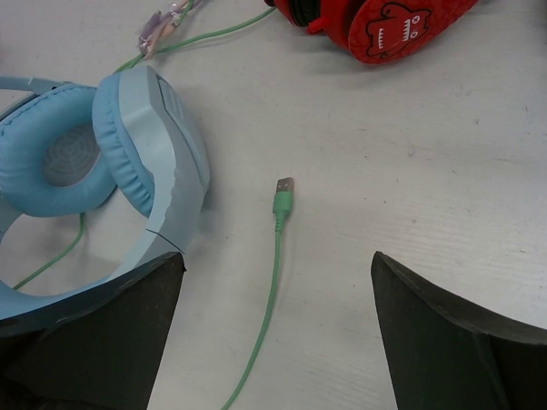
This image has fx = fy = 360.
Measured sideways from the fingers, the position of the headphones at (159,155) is 8 cm to the left.
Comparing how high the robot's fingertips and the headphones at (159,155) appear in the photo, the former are lower.
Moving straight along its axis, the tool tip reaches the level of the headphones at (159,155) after 9 cm.
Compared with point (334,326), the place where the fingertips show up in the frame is higher.
